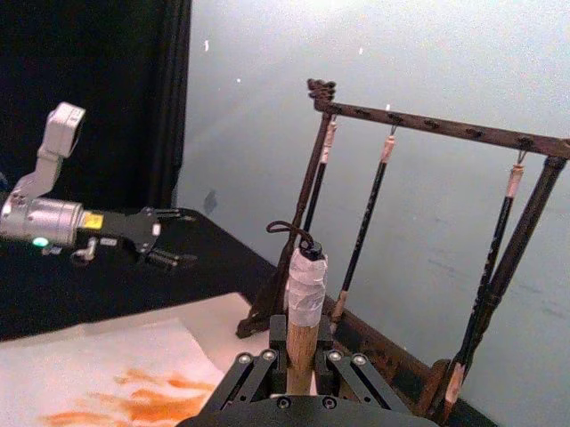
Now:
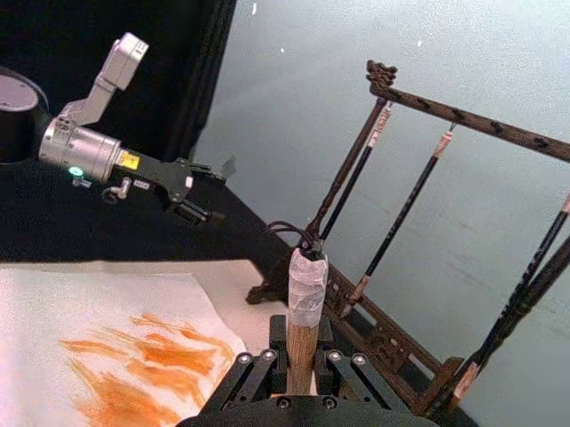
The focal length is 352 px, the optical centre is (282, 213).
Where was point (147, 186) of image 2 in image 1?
[114, 242]
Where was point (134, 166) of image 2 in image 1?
[98, 225]
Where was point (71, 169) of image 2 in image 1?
[35, 240]
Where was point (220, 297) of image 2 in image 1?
[208, 337]
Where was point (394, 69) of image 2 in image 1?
[333, 84]
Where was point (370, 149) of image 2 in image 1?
[324, 165]
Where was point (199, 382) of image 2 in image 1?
out of view
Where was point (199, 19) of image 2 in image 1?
[156, 65]
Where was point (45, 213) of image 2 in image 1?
[24, 286]
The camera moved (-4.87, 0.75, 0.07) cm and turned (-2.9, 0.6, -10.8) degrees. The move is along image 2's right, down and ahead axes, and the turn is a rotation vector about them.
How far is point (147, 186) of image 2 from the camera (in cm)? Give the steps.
In image 1: (114, 242)
Lens distortion: small
With the camera's turn undone = (114, 242) rotated by (2.9, -0.6, 10.8) degrees = (109, 192)
Shift in x = 109 - 147 = -38 px
Pixels from centre = 109 - 282 = -173 px
Depth = (focal length · move right - pixels from centre · move ahead) / shift = (352 · (-4.87) - (-173) · 0.07) / (-38) = (-1714.24 - (-12.11)) / (-38) = -1702.13 / (-38) = 44.8 cm
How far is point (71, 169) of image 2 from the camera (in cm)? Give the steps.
In image 1: (35, 240)
Lens distortion: small
With the camera's turn undone = (35, 240) rotated by (2.9, -0.6, 10.8) degrees = (30, 175)
Shift in x = 30 - 71 = -41 px
Pixels from centre = 30 - 282 = -252 px
Depth = (focal length · move right - pixels from centre · move ahead) / shift = (352 · (-4.87) - (-252) · 0.07) / (-41) = (-1714.24 - (-17.64)) / (-41) = -1696.6 / (-41) = 41.4 cm
